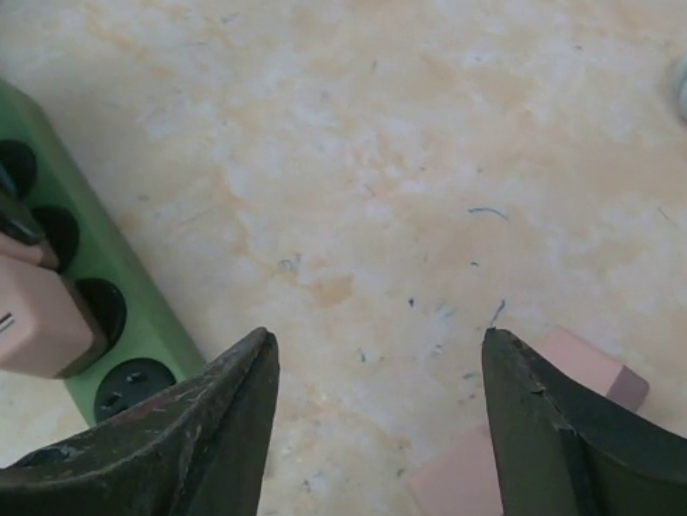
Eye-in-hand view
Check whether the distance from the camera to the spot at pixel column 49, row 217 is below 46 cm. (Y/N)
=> Y
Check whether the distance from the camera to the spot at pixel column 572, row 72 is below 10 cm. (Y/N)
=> N
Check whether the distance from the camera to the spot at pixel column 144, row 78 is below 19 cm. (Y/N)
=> N
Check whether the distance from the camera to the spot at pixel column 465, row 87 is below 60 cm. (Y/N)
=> Y
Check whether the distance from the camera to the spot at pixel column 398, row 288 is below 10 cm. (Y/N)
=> N
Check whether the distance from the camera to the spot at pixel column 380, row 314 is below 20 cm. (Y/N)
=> N
